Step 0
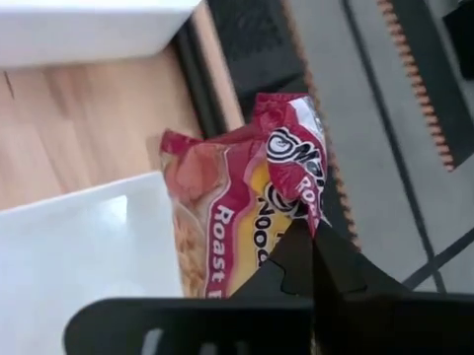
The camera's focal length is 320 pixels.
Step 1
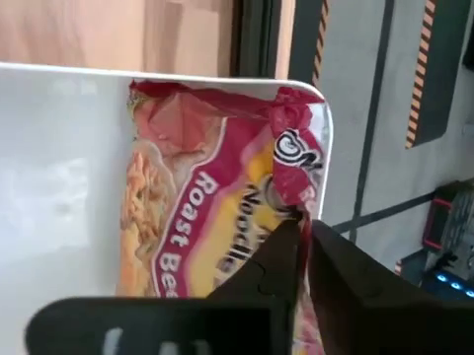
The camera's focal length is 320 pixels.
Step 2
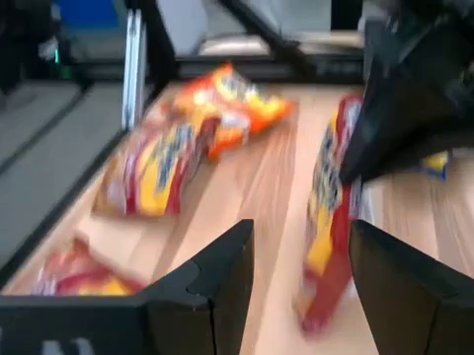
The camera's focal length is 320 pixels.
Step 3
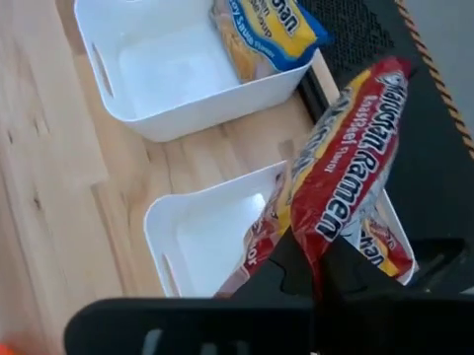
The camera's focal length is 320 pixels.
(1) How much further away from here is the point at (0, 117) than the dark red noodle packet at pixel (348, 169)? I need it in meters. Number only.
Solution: 0.27
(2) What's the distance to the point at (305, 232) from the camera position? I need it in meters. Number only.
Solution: 0.09
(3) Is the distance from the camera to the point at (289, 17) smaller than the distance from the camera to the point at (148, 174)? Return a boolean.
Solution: True
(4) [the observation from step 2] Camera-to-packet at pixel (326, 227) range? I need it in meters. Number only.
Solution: 0.16
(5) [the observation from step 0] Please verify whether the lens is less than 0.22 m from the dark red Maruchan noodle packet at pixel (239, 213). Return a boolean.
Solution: True
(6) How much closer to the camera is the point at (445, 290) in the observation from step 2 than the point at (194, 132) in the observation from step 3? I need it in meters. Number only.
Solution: 0.30
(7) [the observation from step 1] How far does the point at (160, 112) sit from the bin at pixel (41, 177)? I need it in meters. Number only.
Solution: 0.06
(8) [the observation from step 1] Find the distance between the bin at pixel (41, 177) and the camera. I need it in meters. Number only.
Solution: 0.16
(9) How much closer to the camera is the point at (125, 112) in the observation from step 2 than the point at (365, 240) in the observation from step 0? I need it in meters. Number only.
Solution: 1.03
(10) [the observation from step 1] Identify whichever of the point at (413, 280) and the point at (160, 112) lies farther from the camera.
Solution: point at (413, 280)
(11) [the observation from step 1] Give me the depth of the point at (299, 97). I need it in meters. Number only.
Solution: 0.11
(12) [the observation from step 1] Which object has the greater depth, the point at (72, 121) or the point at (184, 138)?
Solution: point at (72, 121)
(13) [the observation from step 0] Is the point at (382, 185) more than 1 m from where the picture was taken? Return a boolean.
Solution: True
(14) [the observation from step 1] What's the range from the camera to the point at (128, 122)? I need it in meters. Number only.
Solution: 0.17
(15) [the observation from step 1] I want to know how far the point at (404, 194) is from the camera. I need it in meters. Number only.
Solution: 2.10
